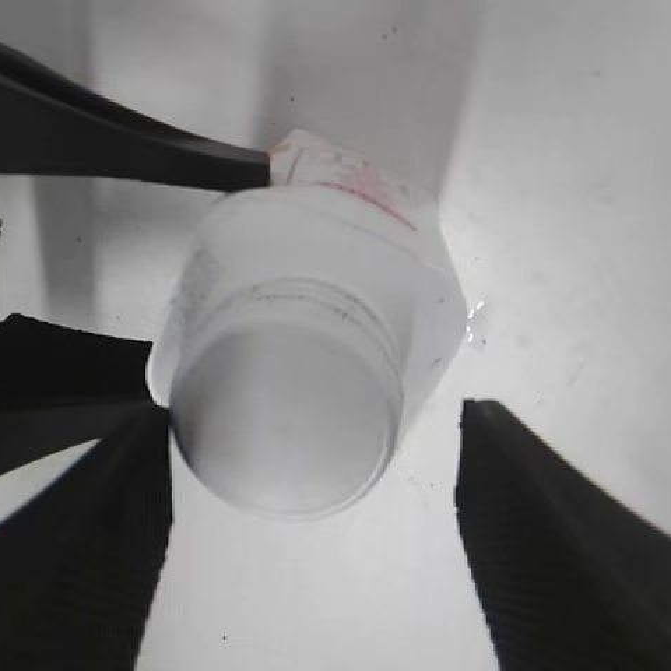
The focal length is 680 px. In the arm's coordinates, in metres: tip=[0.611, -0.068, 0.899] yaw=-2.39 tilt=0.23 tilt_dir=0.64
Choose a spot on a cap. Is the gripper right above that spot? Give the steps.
Cap: pixel (284, 421)
Going straight down, the gripper lands at: (316, 454)
Error right in the image ≈ -0.003 m
Error up in the image ≈ 0.013 m
Image right, in the arm's axes = (cos(yaw), sin(yaw)) = (cos(-2.39), sin(-2.39)) = (-0.731, -0.683)
Image up, in the arm's axes = (-sin(yaw), cos(yaw)) = (0.683, -0.731)
Move = error right × image right + error up × image up = -0.003 × (-0.731, -0.683) + 0.013 × (0.683, -0.731) = (0.011, -0.007) m
Goal = tip + move = (0.611, -0.068) + (0.011, -0.007) = (0.622, -0.075) m
Length of the move = √(0.011² + (-0.007)²) = 0.013 m
Lined up (within 0.02 m)? 0.013 < 0.02, so yes
